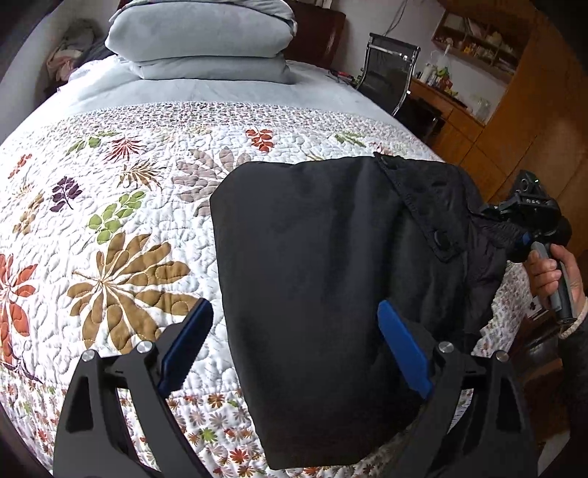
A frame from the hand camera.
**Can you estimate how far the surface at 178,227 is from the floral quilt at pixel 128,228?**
I get 0.063 m.

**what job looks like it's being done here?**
folding a dark garment

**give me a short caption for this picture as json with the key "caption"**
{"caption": "handling a dark garment on a patterned bed with grippers"}

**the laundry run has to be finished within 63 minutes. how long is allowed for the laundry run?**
the laundry run has to be done within 63 minutes.

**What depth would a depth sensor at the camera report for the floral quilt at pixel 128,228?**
That's 0.206 m.

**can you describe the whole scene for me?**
a dark piece of clothing is spread out on a bed with a white, leaf-and-flower patterned cover. a person's hand on the right holds a black gripper tool at the edge of the cloth, and another gripper's jaws show at the bottom. pale folded bedding, a chair and wooden furniture are in the background.

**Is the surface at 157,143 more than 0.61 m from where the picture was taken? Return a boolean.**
false

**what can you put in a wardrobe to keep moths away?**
cedar blocks or lavender

